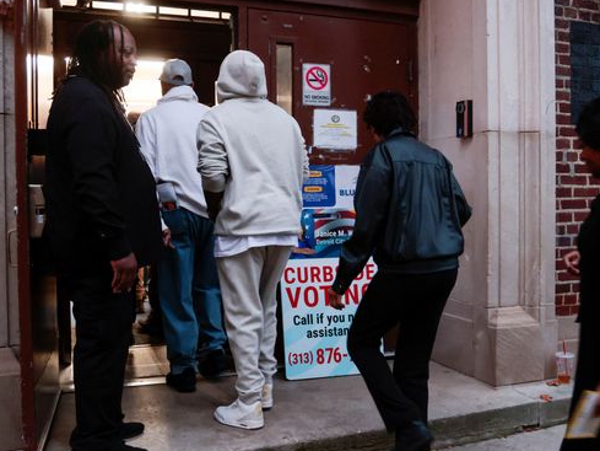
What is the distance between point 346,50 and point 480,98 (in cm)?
106

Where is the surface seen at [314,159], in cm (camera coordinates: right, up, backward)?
(11, 48, -495)

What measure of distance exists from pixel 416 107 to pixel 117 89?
2561 millimetres

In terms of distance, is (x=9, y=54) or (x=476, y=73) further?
(x=476, y=73)

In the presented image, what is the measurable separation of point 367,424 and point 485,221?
167 cm

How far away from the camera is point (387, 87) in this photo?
5.15 m

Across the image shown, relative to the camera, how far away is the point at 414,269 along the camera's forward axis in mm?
3258

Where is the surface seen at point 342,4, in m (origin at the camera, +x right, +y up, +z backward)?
(0.32, 1.63, -5.00)

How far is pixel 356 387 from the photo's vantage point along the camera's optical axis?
14.9 feet

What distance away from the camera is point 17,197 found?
3.14m

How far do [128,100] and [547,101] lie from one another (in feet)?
21.6

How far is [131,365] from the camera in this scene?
5.14 meters

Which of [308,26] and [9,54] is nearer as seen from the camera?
[9,54]

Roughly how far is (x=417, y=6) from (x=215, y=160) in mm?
2530

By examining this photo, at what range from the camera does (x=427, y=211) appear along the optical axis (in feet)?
10.8

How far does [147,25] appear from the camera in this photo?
784cm

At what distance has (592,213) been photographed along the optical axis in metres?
2.35

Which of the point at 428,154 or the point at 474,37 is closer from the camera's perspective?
the point at 428,154

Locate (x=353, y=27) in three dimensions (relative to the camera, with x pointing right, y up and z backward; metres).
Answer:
(0.41, 1.47, -5.06)

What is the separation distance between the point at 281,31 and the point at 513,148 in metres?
1.83

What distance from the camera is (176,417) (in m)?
3.95
